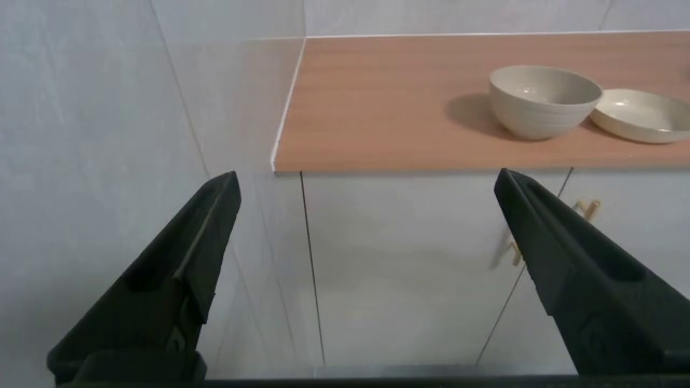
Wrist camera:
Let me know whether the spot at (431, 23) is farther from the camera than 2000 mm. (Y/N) N.
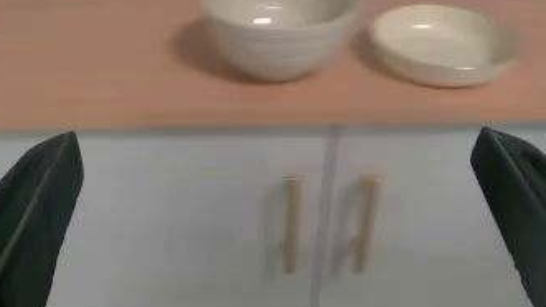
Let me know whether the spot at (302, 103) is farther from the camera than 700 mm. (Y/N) N.
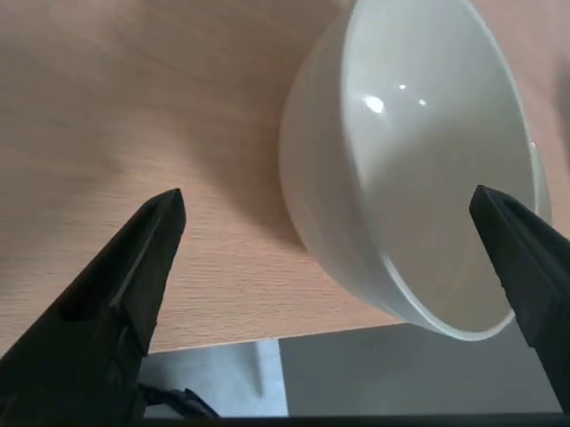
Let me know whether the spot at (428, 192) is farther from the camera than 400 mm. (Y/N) N.
